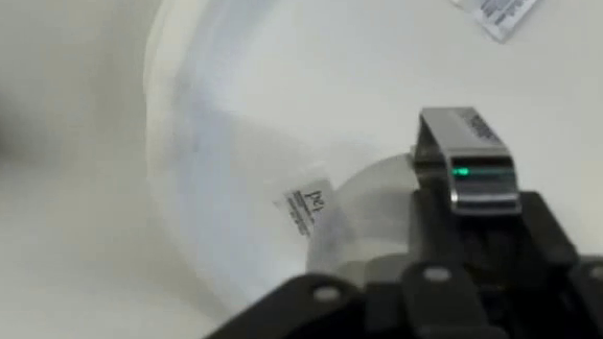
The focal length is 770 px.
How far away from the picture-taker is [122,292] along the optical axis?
1.110ft

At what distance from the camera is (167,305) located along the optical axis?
13.41 inches

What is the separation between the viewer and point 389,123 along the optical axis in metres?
0.29

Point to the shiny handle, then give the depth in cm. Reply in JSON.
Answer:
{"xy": [471, 152], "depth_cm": 16.0}

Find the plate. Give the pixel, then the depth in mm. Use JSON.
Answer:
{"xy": [188, 17], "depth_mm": 260}

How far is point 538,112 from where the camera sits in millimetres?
289

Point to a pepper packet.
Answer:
[310,206]

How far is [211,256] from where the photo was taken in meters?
0.30

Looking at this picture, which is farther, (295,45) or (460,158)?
(295,45)

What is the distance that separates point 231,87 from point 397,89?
62 mm

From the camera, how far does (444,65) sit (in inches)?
11.12

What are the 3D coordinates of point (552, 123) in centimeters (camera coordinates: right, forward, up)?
(9.7, 29.2, 1.8)

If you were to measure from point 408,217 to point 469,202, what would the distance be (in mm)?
22

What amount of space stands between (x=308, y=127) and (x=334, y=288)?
179mm

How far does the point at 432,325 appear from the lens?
10.7 centimetres

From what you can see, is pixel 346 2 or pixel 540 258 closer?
pixel 540 258

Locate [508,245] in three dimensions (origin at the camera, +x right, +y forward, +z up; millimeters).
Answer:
(41, 149, -15)

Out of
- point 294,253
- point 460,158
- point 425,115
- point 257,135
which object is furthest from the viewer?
point 294,253

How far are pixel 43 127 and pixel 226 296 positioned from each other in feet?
0.32

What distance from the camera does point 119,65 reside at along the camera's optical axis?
0.949ft
